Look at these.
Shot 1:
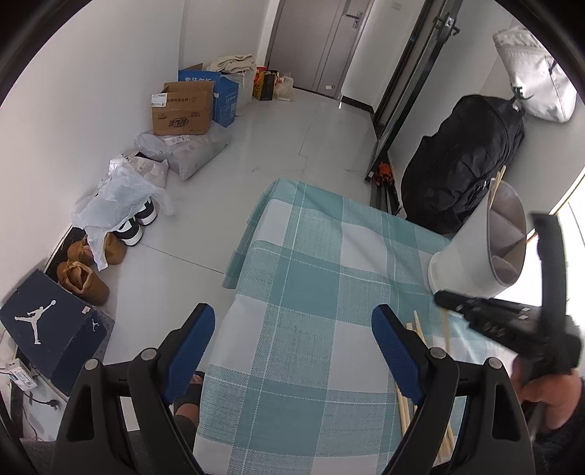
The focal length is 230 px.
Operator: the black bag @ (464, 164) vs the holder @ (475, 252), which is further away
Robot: It would be the black bag.
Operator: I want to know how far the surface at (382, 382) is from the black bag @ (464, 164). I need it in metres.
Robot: I'd say 0.489 meters.
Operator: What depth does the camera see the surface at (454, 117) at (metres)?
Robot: It's about 0.431 meters away.
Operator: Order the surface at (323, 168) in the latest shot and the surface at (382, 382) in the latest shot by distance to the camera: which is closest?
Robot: That would be the surface at (382, 382) in the latest shot.
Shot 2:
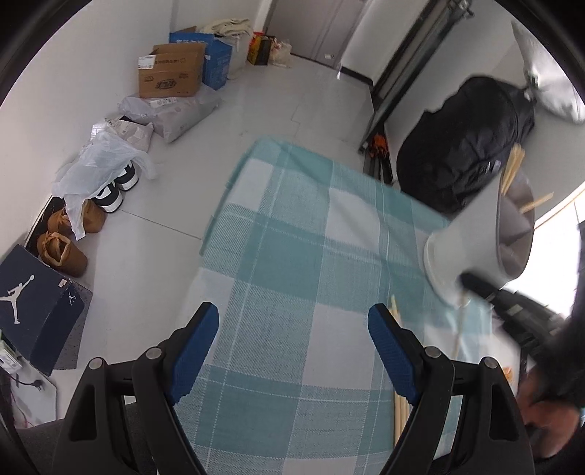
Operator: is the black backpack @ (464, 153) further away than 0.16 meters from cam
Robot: yes
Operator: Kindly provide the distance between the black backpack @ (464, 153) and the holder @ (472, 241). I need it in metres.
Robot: About 0.321 meters, straight-line.
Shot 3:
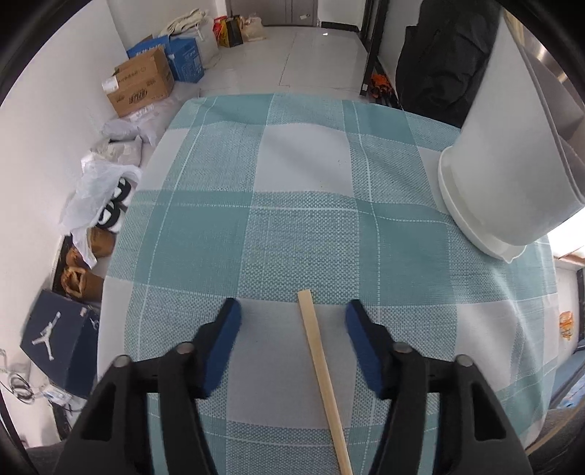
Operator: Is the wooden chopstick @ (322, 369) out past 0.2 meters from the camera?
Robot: no
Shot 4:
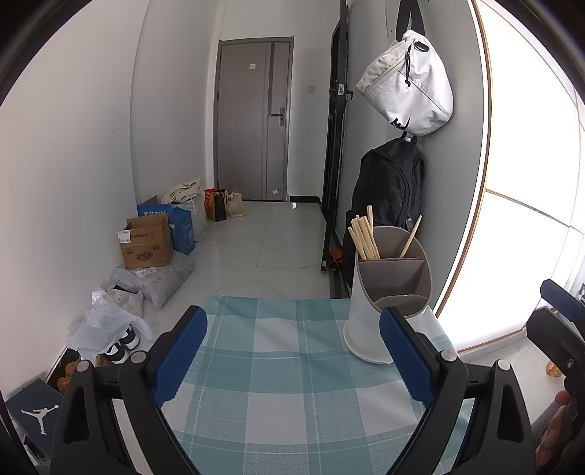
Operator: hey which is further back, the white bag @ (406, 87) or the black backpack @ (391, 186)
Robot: The black backpack.
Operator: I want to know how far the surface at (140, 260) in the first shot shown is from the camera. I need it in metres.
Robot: About 0.625 meters from the camera.
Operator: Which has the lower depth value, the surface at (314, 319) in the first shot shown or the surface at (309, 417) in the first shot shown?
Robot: The surface at (309, 417) in the first shot shown is closer.
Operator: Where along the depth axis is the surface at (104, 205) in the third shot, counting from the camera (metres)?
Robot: Depth: 0.509 meters.
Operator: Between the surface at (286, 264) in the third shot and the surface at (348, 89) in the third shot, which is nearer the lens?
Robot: The surface at (286, 264) in the third shot, I think.
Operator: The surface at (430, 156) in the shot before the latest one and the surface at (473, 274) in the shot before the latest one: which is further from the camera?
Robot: The more distant is the surface at (430, 156) in the shot before the latest one.
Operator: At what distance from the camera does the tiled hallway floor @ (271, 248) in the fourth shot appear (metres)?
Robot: Roughly 1.539 meters.
